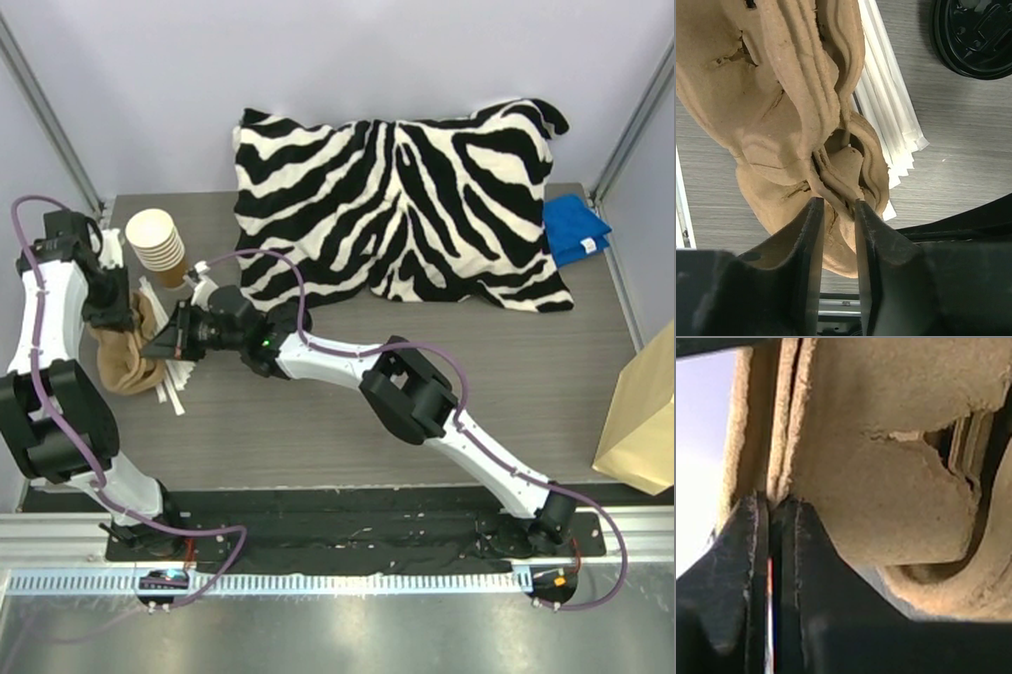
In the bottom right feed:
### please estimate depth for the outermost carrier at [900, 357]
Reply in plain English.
The distance from the camera to the outermost carrier at [900, 357] is 5.0 inches.

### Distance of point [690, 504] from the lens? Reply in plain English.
Point [690, 504] lies at roughly 20.9 inches from the camera.

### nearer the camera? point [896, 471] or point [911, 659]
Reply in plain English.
Of point [896, 471] and point [911, 659], the one in front from the camera's view is point [911, 659].

